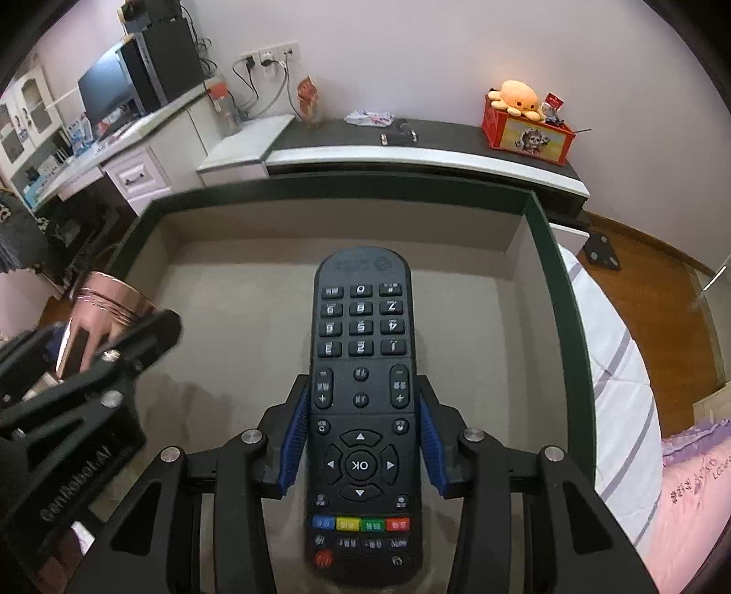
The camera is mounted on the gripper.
In this picture, how far from the camera is point (484, 99)?
Options: 804 mm | 1415 mm
Answer: 804 mm
Distance of the black TV remote at (361, 389) from camera < 70 mm?
Options: Yes | No
Answer: No
Tell me how far into the scene the box at (544, 256) sits, measured from the camera.
Options: 42 mm | 73 mm | 219 mm | 126 mm
Answer: 126 mm
Q: distance between the box at (544, 256) and point (433, 500)?
Options: 139 mm | 292 mm | 615 mm | 1296 mm
Answer: 139 mm
